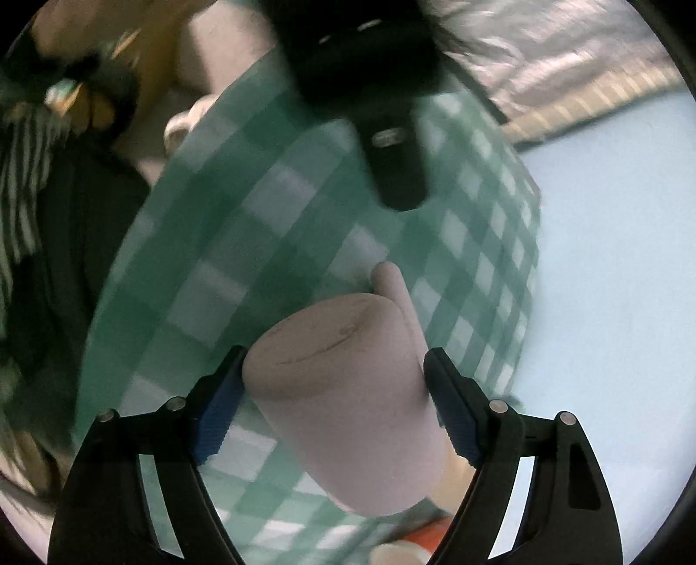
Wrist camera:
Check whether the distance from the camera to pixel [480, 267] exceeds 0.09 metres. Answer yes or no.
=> yes
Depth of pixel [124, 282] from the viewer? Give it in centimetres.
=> 10.1 centimetres
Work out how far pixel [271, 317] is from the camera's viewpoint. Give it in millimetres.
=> 136 millimetres
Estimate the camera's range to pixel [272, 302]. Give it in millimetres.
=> 136 millimetres
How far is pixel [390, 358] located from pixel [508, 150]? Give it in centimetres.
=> 31.4 centimetres
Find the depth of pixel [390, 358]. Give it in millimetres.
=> 91 millimetres
